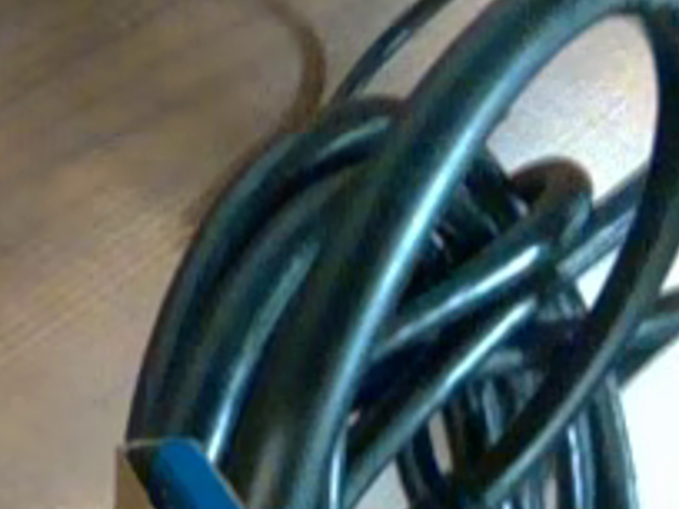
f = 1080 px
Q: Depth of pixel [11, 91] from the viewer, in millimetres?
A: 237 mm
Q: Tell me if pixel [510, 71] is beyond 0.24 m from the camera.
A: no
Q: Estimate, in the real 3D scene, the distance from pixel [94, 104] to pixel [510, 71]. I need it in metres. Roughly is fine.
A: 0.17 m
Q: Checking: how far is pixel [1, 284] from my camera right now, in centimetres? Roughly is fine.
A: 23 cm
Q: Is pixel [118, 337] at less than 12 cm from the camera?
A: no
